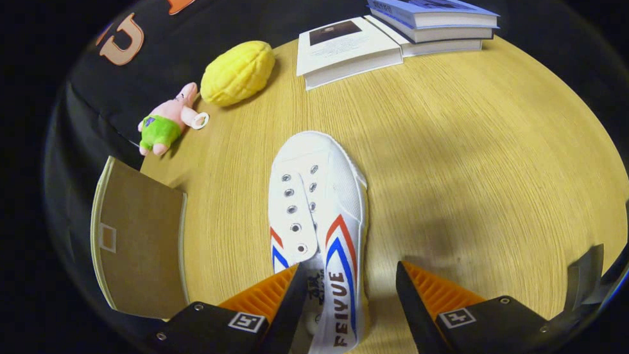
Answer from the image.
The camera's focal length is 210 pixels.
[INFO] measured depth of the yellow lemon-shaped toy at (237, 72): 13.0 inches.
[INFO] the wooden table at (478, 153) depth from viewpoint: 6.8 inches.
[INFO] range to the open book at (346, 47): 11.8 inches.
[INFO] point (446, 257) depth from viewpoint: 5.8 inches.
[INFO] more distant of point (367, 126) / point (395, 275): Point (367, 126).
